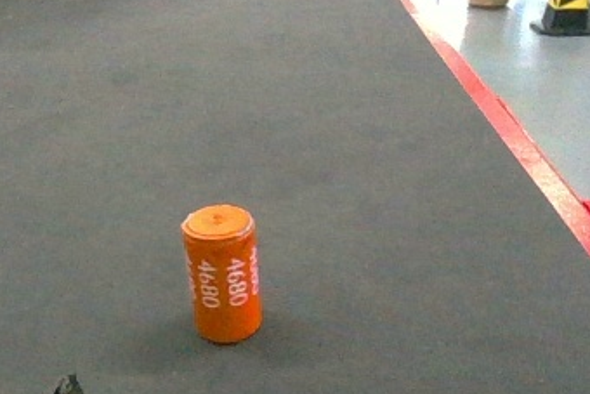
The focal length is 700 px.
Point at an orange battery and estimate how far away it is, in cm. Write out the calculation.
Pixel: (219, 233)
Opposite edges: (216, 205), (231, 343)
Size in the image = sqrt((231 - 216)^2 + (343 - 205)^2) = 139 px
Real size: about 8.8 cm
Depth = focal length * real size / size in the image = 700 * 8.8 / 139 = 44.3 cm
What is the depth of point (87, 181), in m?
0.665
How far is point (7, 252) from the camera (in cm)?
55.4
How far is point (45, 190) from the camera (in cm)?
64.8
